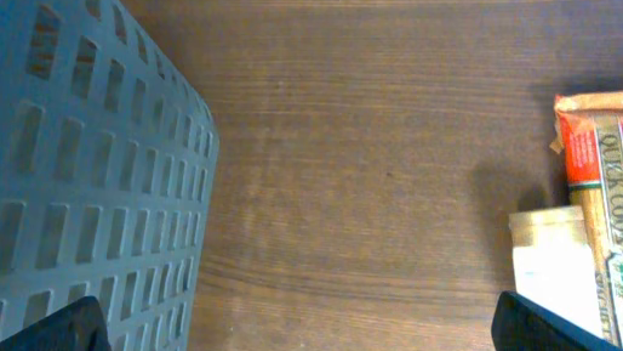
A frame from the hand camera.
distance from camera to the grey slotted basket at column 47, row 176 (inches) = 6
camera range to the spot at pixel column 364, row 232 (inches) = 14
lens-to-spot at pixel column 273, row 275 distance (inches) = 14
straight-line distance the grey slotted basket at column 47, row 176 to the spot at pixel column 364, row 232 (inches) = 10
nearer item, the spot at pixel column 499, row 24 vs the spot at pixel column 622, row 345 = spot at pixel column 622, row 345
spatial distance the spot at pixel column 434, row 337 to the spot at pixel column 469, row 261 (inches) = 3
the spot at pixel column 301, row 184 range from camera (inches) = 14
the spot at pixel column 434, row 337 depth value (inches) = 13
